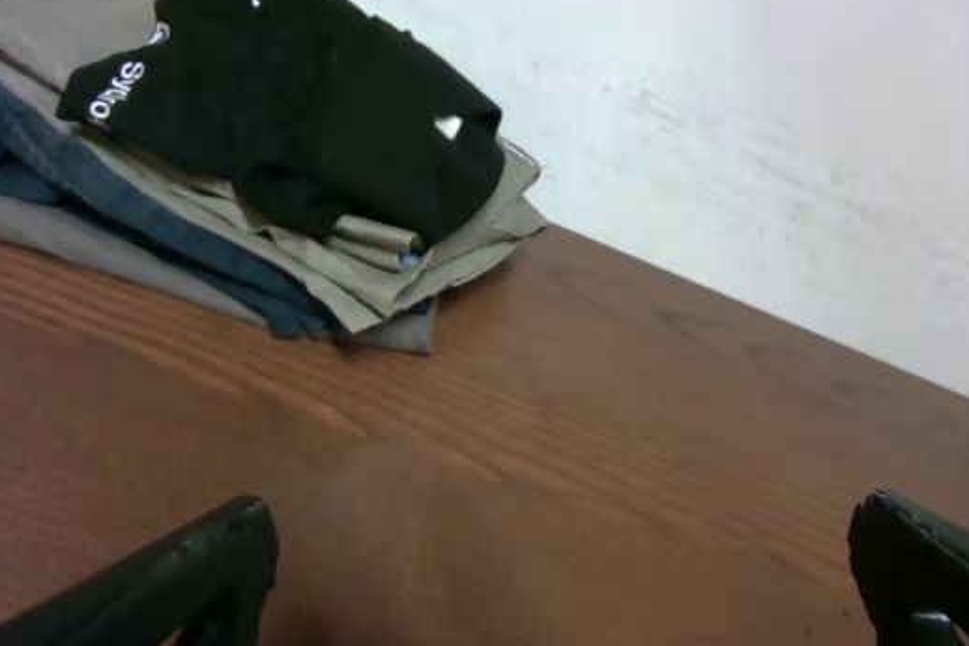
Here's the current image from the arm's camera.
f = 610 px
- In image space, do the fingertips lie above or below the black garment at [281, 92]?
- The fingertips appear below the black garment at [281, 92] in the image.
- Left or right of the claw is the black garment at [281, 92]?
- I'd say left.
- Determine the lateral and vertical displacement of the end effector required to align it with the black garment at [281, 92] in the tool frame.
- It's 0.154 metres left and 0.034 metres up.
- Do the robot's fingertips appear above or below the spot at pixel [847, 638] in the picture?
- The robot's fingertips appear above the spot at pixel [847, 638] in the picture.
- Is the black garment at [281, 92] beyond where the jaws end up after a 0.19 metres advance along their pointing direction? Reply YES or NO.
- YES
